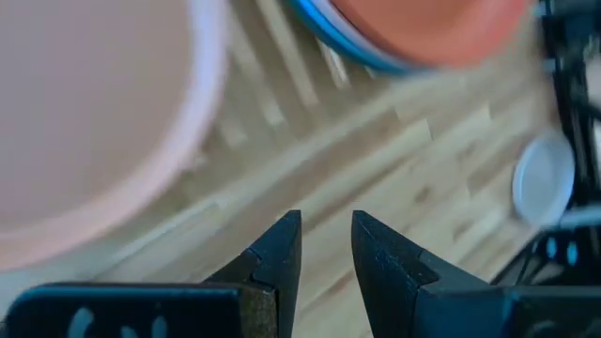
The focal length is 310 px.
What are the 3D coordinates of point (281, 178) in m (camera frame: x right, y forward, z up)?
(-0.026, 0.372, -0.008)

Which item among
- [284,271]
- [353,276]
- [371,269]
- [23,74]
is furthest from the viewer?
[353,276]

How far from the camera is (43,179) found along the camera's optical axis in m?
0.27

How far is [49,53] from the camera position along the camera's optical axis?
264 millimetres

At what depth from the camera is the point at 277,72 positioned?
356 mm

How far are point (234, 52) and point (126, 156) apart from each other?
156 millimetres

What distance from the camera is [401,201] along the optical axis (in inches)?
18.16

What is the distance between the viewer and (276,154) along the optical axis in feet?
1.20

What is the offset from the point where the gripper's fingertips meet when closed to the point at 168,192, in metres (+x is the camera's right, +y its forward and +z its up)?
(-0.151, 0.209, -0.002)

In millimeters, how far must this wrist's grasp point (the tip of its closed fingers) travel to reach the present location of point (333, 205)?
303

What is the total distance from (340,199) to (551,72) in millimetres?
534

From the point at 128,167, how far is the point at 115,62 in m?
0.10

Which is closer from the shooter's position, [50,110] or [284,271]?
[284,271]

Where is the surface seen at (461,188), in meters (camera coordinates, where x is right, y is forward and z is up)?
(0.272, 0.519, -0.028)

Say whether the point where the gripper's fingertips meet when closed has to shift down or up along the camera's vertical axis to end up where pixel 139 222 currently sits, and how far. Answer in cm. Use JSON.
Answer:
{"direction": "down", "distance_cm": 3.3}

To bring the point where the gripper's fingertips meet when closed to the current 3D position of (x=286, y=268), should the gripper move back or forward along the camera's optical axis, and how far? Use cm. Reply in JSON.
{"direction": "back", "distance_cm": 4.3}

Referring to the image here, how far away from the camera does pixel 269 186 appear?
36.7 cm

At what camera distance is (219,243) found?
34.8cm

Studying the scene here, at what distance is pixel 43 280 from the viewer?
28.0cm

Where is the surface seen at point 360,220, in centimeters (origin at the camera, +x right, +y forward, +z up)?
(1.9, 10.0, -1.6)

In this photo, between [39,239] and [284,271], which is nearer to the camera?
[284,271]

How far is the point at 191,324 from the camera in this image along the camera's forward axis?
0.04 metres

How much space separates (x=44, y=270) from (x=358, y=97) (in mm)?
390

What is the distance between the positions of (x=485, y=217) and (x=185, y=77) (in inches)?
21.59

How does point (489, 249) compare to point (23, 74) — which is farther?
point (489, 249)

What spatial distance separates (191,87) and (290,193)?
166 mm

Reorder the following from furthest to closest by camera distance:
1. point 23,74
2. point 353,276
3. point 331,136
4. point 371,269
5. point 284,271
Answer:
point 353,276, point 331,136, point 23,74, point 371,269, point 284,271
